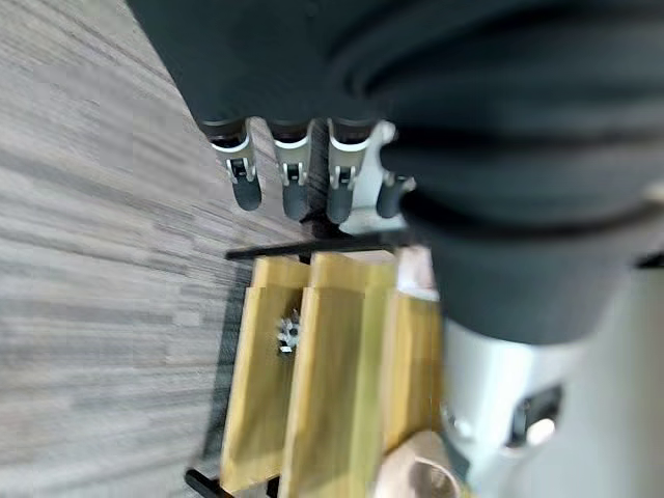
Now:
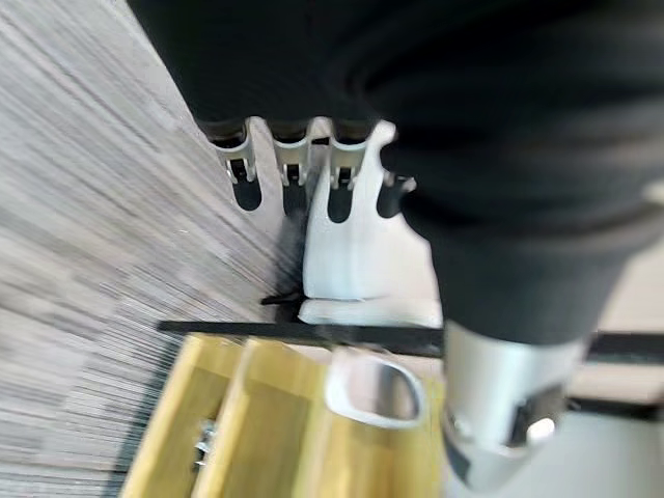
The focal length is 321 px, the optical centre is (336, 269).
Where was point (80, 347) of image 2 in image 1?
[175, 279]
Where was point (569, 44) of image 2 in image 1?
on the gripper
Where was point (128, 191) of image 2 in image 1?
[170, 138]
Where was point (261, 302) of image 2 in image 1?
[301, 220]
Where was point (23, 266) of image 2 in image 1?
[115, 222]
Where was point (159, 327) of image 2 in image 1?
[227, 256]
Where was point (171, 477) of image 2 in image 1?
[267, 362]
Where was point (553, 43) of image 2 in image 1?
on the gripper
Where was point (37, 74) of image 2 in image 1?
[64, 34]
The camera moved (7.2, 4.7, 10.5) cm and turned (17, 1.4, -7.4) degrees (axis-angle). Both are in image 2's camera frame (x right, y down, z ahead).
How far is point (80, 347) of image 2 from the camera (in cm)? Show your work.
Same point in image 1: (175, 279)
Lens distortion: small
With the camera's turn undone = (175, 279) rotated by (-17, -1.4, 7.4) degrees = (151, 355)
Parallax in x = 151 - 80 = 71 px
Pixels from centre = 151 - 336 = -185 px
Depth = (focal length * move right - pixels from centre * move ahead) / parallax = (321 * 7.2 - (-185) * 10.5) / 71 = (2311.2 - (-1942.5)) / 71 = 4253.7 / 71 = 59.9 cm
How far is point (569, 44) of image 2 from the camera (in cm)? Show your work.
Same point in image 1: it moves with the camera, so can't triangulate
Depth ~ 4.5 cm
